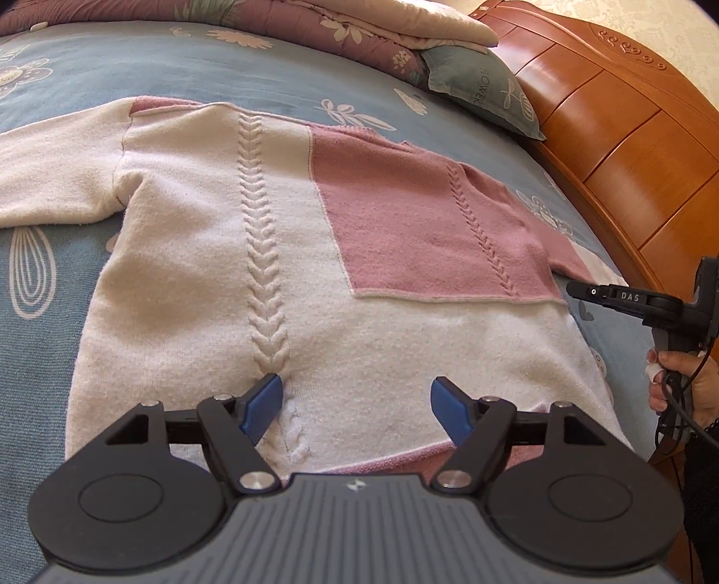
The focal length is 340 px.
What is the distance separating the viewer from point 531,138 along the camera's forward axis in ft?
2.867

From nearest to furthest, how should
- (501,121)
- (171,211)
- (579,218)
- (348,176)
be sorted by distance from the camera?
(171,211) < (348,176) < (579,218) < (501,121)

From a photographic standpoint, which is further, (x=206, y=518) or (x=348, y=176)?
(x=348, y=176)

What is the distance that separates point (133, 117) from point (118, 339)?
214mm

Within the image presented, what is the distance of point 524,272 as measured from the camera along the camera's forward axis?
326mm

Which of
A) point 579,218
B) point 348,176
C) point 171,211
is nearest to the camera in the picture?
point 171,211

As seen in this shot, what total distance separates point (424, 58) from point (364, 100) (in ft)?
1.659

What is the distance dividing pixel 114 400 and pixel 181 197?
12.5cm

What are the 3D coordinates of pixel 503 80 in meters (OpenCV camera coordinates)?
(0.433, -0.653, 0.755)

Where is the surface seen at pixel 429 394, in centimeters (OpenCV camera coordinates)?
(4.3, 5.3, 18.7)

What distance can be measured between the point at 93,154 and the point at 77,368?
16.9 centimetres

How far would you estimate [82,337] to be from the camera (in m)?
0.116

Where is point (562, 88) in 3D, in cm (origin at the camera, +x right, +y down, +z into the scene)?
(69.6, -72.4, 79.4)

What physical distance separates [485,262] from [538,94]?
3.363 feet

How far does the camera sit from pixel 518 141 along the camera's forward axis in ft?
3.053

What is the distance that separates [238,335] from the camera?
0.162 metres

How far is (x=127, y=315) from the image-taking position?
13.4 centimetres

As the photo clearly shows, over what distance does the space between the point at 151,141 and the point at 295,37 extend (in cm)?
68.1

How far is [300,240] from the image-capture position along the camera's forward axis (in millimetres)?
218

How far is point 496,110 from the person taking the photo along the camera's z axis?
2.586 ft

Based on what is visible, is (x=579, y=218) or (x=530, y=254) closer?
(x=530, y=254)

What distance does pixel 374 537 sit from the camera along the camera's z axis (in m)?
0.046

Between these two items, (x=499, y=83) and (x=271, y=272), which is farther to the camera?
(x=499, y=83)
